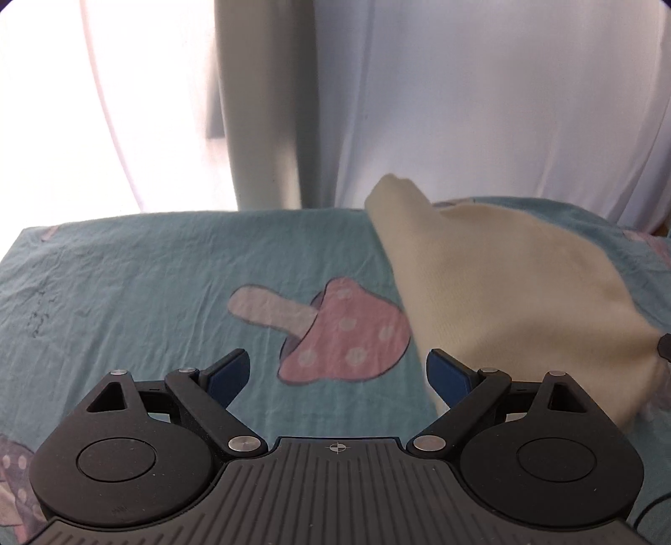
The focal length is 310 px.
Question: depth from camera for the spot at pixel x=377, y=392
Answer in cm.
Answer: approx. 21.1 cm

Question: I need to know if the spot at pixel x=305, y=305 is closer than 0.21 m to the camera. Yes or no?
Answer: no

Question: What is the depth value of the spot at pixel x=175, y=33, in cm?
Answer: approx. 25.3 cm

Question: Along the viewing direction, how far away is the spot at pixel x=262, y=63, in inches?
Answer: approx. 11.1 in

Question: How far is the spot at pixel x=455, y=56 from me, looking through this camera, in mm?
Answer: approx. 300 mm

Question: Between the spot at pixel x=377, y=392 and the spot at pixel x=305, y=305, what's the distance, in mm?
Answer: approx. 96 mm

